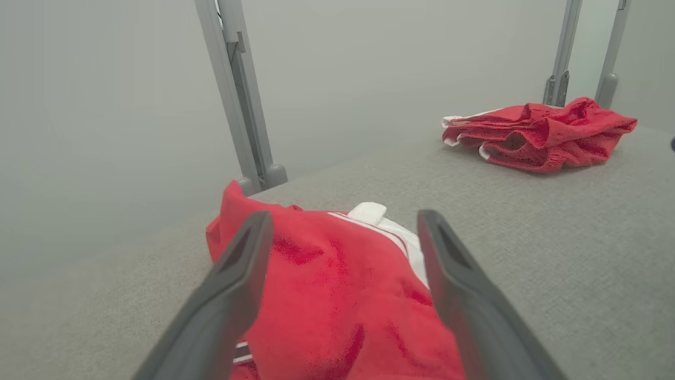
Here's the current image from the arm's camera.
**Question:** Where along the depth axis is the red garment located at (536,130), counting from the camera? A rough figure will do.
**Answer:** Around 36 centimetres.

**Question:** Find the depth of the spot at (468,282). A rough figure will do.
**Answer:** That's 8 centimetres.

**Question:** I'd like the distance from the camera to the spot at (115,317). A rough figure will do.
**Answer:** I'd say 27 centimetres.

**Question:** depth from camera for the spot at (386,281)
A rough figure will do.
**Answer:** Its depth is about 16 centimetres.

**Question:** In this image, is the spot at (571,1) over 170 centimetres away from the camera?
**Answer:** no

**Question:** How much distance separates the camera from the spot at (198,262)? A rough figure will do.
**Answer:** Depth: 32 centimetres.

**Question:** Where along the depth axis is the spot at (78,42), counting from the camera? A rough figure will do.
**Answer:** The depth is 51 centimetres.

